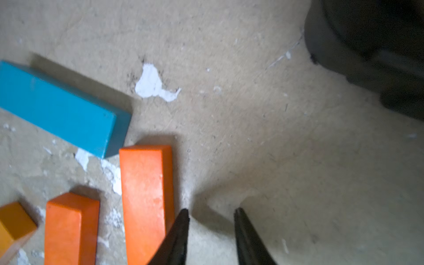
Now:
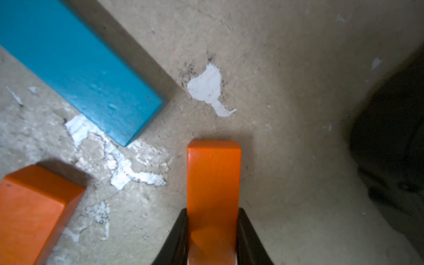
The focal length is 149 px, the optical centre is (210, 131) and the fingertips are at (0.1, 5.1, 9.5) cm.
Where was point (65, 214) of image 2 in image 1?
[90, 223]
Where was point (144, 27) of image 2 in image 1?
[94, 66]
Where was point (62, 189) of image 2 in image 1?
[82, 203]
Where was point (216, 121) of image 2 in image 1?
[168, 107]
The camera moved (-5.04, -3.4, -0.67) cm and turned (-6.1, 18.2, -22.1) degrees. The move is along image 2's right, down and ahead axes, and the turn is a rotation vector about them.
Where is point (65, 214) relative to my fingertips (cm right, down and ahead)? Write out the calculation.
Match in image 1: (90, 223)
Lens distortion: small
Corrected for the turn = (90, 223) rotated by (6.1, -18.2, 22.1) degrees = (-48, 157)
Disparity in x = -48 - 65 = -113 px
Pixels from centre = -48 - 210 = -258 px
Depth = (focal length * move right - pixels from centre * move ahead) / disparity = (149 * (-5.04) - (-258) * (-0.67)) / (-113) = (-750.96 - 172.86) / (-113) = -923.82 / (-113) = 8.2 cm
Right of the camera ~ -8.0 cm
Down from the camera ~ 4.3 cm
From the fingertips = (right, down, depth) - fingertips = (-8.0, 4.3, 8.2) - (0.1, 5.1, 9.5) = (-8.1, -0.8, -1.3) cm
Would closing now pinch that exact spot? no
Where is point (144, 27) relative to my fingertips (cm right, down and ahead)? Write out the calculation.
Match in image 1: (94, 66)
Lens distortion: small
Corrected for the turn = (94, 66) rotated by (6.1, -18.2, 22.1) degrees = (33, -54)
Disparity in x = 33 - 144 = -111 px
Pixels from centre = 33 - 210 = -177 px
Depth = (focal length * move right - pixels from centre * move ahead) / disparity = (149 * (-5.04) - (-177) * (-0.67)) / (-111) = (-750.96 - 118.59) / (-111) = -869.55 / (-111) = 7.8 cm
Right of the camera ~ -3.5 cm
Down from the camera ~ -5.1 cm
From the fingertips = (right, down, depth) - fingertips = (-3.5, -5.1, 7.8) - (0.1, 5.1, 9.5) = (-3.6, -10.2, -1.7) cm
Would closing now pinch that exact spot? no
